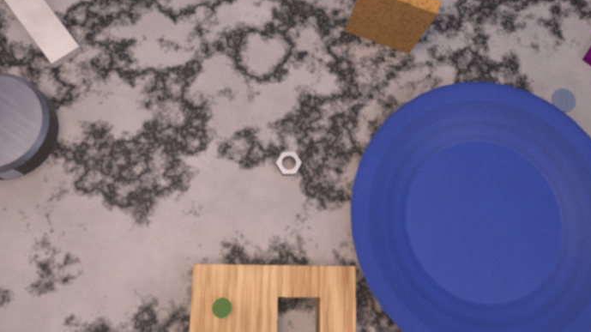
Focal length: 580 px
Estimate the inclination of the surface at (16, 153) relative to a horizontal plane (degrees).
about 1°
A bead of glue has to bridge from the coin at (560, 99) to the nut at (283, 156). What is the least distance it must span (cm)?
about 25 cm
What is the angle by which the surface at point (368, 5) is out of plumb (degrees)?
about 0°
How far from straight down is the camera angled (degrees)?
about 13°
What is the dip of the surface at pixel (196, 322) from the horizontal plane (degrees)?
about 0°
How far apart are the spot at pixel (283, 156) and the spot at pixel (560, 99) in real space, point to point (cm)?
about 28 cm
